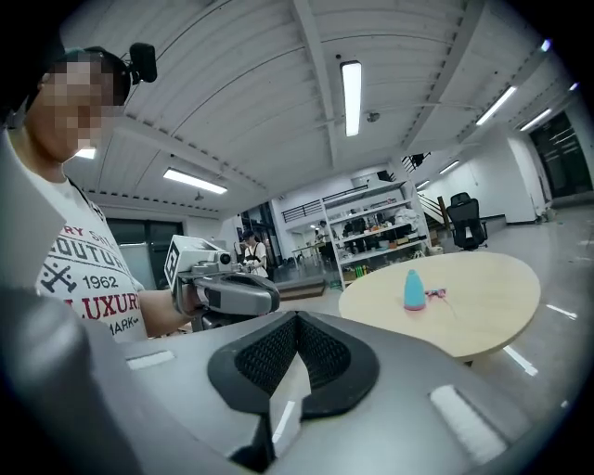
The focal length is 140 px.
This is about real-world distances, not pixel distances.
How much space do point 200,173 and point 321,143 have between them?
235.5 cm

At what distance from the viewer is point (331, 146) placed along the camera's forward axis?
2232mm

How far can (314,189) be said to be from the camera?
580.3 centimetres

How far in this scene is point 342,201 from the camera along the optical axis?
2987 millimetres

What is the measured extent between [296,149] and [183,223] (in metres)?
3.358

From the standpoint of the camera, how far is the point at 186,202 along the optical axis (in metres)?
2.898

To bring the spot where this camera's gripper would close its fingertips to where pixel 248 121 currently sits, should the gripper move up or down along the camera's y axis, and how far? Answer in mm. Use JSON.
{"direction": "up", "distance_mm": 1662}

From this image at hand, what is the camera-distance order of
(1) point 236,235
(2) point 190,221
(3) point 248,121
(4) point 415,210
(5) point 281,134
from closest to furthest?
(3) point 248,121 < (5) point 281,134 < (4) point 415,210 < (2) point 190,221 < (1) point 236,235

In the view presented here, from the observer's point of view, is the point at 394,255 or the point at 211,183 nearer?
the point at 211,183

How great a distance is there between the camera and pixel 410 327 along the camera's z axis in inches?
13.06

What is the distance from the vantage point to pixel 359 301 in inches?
26.13

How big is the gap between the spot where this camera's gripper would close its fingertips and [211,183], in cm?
259.2

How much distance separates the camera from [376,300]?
2.004ft

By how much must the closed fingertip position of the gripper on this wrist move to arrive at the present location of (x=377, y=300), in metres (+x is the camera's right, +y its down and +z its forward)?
(0.402, 0.244, 0.501)

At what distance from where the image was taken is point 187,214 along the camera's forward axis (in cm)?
310.6

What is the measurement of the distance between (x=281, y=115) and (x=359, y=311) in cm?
232.4

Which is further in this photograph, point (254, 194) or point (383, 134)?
point (254, 194)

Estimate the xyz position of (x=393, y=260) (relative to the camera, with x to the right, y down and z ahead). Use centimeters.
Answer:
(221.4, 46.6, 285.7)

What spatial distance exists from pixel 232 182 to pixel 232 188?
303 mm

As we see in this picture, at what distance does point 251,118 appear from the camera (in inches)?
57.95

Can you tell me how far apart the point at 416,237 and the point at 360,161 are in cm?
215.3

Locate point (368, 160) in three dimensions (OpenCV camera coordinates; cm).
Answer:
(174.4, -192.6, 292.9)

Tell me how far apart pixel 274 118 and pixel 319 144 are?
110.3 centimetres

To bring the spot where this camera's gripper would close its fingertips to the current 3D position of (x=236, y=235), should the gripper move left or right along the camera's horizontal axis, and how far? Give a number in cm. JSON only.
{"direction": "left", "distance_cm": 217.5}

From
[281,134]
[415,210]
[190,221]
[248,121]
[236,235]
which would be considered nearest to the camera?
[248,121]

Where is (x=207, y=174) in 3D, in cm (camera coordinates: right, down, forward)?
(-171.1, -124.6, 227.0)
